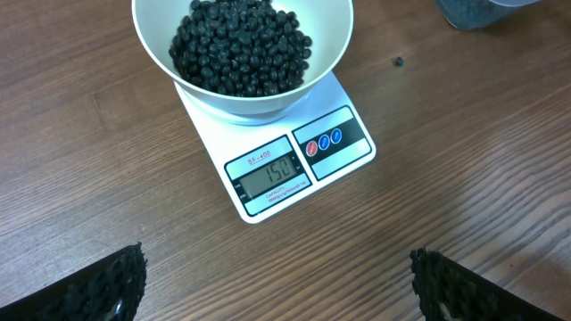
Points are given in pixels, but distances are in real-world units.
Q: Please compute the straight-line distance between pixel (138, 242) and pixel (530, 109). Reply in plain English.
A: roughly 46.5 cm
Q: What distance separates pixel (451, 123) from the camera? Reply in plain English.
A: That's 33.3 cm.
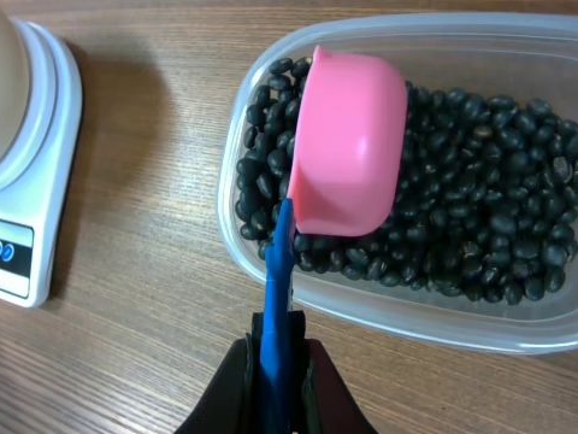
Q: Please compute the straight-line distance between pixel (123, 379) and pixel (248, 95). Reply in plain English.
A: roughly 21.5 cm
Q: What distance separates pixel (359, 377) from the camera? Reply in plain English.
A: That's 21.5 cm.
